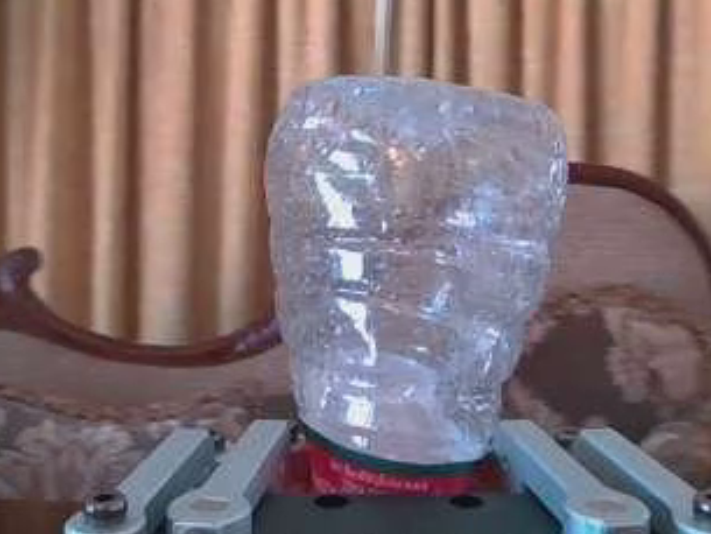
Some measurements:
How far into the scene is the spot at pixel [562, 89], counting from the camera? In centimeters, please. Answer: ~227.3 centimeters
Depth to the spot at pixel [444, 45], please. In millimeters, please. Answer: ~2277 millimeters
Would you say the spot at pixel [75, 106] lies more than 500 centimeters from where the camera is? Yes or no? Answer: no
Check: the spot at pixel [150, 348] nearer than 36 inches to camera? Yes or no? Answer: no
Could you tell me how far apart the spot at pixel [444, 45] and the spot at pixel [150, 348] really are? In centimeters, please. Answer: ~106.8 centimeters
